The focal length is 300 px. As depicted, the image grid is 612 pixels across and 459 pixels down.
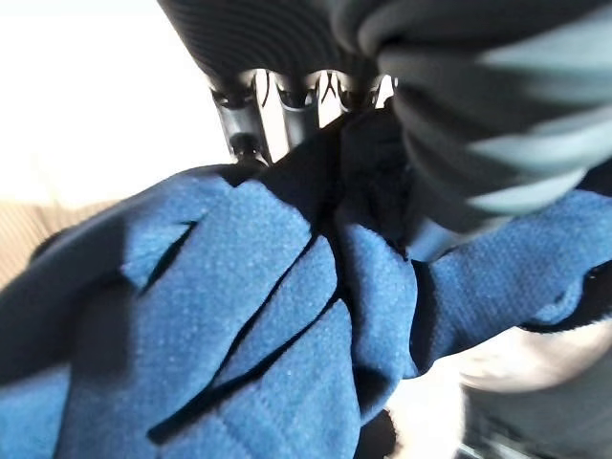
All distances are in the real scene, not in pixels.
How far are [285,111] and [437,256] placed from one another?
76 mm

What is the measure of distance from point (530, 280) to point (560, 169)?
1.50 inches

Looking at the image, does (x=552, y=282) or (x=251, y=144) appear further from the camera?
(x=251, y=144)

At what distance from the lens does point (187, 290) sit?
6.1 cm

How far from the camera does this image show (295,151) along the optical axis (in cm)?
8.1

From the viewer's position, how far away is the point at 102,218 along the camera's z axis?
65mm

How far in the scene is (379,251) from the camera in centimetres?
7.7

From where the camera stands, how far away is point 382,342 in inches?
3.04

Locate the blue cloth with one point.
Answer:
(240,324)

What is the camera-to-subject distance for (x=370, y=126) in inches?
3.15

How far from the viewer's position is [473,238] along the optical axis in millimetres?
71

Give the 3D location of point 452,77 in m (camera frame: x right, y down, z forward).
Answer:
(0.020, -0.024, 0.043)

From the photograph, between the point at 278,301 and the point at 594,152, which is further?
the point at 278,301

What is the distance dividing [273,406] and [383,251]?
45 millimetres

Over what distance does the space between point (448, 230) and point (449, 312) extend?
28 mm

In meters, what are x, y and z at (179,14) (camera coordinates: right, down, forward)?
(-0.027, -0.047, 0.060)

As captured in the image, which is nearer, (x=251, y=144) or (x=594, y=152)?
(x=594, y=152)

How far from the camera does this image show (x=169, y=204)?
0.066 meters
